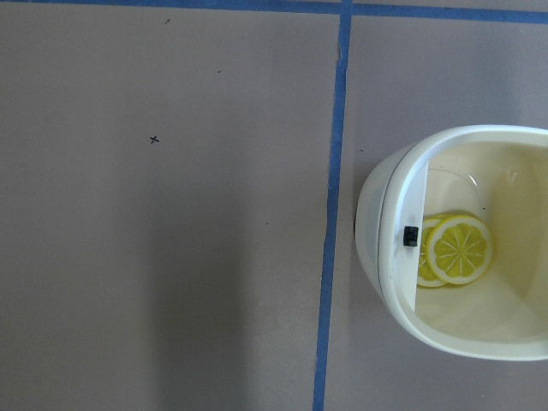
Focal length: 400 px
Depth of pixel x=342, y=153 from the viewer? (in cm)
36.0
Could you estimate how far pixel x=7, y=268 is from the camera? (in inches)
14.9
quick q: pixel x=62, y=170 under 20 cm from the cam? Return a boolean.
False
